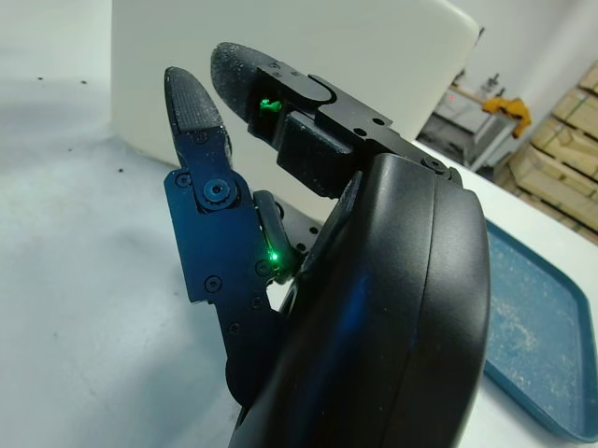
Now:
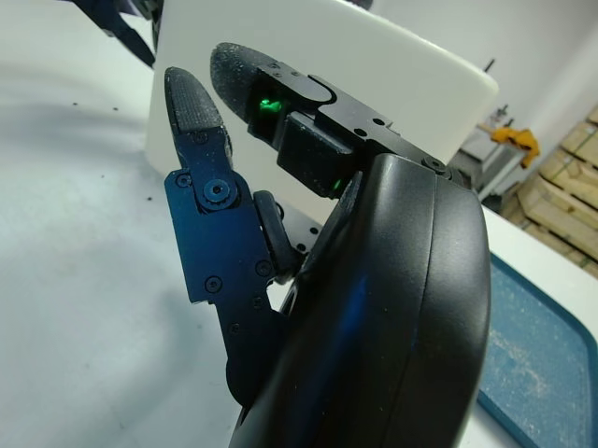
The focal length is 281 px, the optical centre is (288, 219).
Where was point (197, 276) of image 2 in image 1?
on the gripper
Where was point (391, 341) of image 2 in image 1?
on the gripper
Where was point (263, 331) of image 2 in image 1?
on the gripper
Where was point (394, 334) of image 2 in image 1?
on the gripper
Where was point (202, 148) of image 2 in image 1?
on the gripper
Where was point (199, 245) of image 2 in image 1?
on the gripper
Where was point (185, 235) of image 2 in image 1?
on the gripper
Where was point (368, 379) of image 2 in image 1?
on the gripper
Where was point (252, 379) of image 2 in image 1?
on the gripper
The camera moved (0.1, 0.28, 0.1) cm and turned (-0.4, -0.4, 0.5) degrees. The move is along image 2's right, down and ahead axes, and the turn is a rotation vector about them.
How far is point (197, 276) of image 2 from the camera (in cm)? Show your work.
Same point in image 1: it moves with the camera, so can't triangulate
Depth ≈ 7.1 cm
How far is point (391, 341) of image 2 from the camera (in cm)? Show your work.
Same point in image 1: it moves with the camera, so can't triangulate
Depth ≈ 4.8 cm
